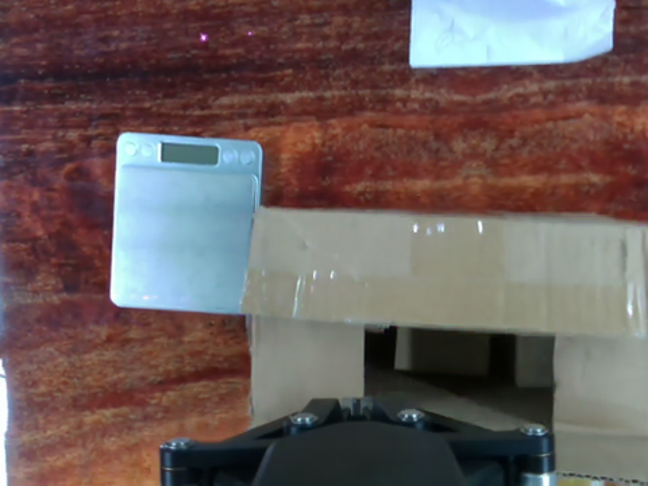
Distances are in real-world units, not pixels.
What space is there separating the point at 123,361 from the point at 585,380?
333mm

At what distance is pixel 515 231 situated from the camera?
0.29 meters

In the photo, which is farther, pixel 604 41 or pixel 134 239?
pixel 134 239

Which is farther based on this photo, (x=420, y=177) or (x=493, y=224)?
(x=420, y=177)

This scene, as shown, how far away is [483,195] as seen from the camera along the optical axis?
0.43 meters

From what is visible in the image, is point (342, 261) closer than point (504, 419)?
Yes

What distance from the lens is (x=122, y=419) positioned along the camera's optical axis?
47.8 cm

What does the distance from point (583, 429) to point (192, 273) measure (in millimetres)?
281

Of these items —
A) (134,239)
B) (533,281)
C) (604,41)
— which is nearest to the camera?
(533,281)

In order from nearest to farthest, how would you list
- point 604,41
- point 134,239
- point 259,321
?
point 259,321, point 604,41, point 134,239

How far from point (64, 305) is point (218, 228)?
13.8 cm

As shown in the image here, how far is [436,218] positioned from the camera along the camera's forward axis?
0.991 feet

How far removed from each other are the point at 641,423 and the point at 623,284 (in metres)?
0.08

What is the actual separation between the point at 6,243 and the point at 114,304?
0.10 m

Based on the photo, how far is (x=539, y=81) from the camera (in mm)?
424

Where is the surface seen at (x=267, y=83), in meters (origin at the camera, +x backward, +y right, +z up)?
(-0.450, -0.041, 0.116)

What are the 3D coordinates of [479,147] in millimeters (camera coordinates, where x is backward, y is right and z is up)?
(-432, 111, 68)

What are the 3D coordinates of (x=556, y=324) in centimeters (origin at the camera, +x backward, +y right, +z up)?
(-28.2, 11.0, -3.9)

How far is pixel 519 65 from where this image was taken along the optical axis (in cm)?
42.5

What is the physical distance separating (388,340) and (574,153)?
18.6 cm

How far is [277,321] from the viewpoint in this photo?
32.5 cm

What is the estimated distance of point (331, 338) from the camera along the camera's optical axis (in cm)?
32.3

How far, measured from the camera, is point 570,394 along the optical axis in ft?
1.02
